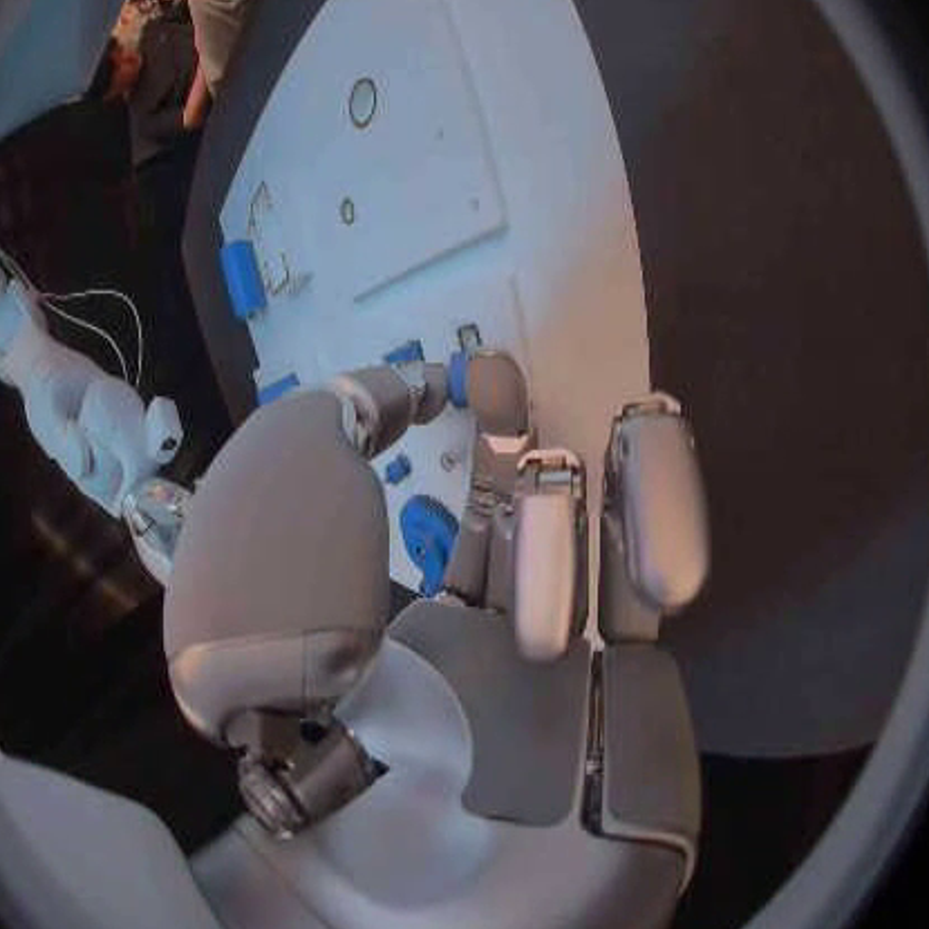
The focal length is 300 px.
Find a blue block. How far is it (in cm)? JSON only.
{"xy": [245, 283], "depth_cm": 24.9}
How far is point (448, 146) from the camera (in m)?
0.11
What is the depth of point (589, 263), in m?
0.10
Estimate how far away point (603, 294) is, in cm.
10.1
